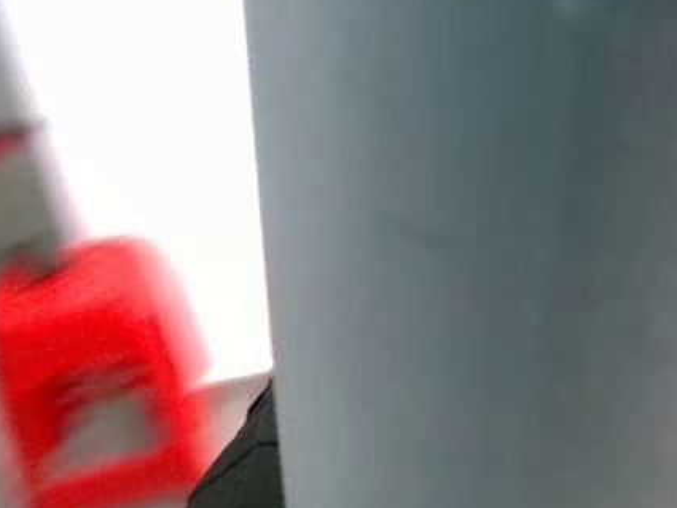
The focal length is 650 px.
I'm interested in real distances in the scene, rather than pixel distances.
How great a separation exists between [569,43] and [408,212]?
0.015 m

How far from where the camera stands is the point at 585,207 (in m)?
0.041

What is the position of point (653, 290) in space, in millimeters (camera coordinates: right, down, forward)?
(22, 2, 42)

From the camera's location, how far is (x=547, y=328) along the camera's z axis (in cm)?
4.5

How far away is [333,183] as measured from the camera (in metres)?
0.048

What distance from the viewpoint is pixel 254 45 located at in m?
0.050

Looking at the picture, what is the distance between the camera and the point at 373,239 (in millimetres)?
47

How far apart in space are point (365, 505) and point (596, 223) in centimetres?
3.3

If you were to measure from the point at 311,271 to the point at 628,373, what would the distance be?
25 mm

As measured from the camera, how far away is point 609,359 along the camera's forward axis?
1.75 inches

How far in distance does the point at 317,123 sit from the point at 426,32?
11mm

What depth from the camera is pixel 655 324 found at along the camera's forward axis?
43 millimetres

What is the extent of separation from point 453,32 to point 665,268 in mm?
21

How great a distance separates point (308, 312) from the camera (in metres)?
0.054

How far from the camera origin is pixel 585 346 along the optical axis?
0.044 m

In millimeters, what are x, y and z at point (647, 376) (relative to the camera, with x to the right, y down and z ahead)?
(23, 9, 45)

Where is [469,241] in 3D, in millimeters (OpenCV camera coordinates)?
(9, -1, 44)
